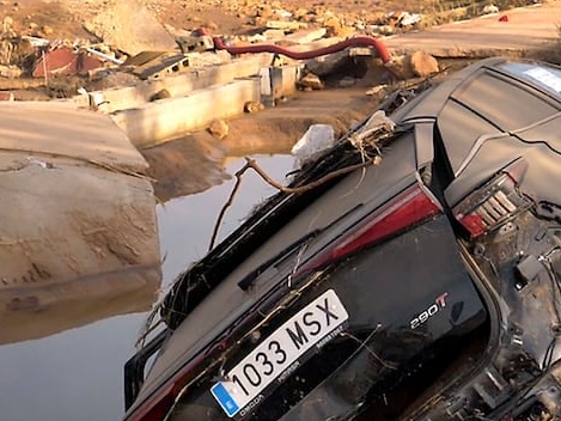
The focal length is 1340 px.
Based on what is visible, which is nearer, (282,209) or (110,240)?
(282,209)

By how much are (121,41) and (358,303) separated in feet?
56.6

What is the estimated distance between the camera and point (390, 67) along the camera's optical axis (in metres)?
16.2

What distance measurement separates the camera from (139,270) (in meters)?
8.98

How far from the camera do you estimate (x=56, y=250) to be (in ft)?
28.8

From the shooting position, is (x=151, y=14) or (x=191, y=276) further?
(x=151, y=14)

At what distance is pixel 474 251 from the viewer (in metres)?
4.15

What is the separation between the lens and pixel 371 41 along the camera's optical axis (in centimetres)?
1650

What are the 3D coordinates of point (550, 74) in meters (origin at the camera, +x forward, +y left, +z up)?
(6.36, -1.30, 0.66)

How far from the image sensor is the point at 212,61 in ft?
55.7

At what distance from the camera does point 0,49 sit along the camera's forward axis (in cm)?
2218

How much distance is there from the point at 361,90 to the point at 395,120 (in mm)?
10671

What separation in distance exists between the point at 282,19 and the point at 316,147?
21.8 meters

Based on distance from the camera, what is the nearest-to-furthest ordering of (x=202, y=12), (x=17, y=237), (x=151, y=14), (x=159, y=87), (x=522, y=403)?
(x=522, y=403) < (x=17, y=237) < (x=159, y=87) < (x=151, y=14) < (x=202, y=12)

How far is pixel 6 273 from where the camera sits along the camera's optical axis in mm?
8587

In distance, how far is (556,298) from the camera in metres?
4.05

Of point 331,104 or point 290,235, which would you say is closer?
point 290,235

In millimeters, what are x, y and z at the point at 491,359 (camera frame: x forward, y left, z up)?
(3909, -619, -440)

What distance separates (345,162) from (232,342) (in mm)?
1046

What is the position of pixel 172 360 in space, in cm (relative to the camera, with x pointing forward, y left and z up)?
(436, 34, -48)

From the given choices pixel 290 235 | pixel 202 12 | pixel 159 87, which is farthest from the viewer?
pixel 202 12

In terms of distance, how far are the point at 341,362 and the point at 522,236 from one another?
2.32 feet

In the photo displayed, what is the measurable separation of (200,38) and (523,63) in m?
16.0
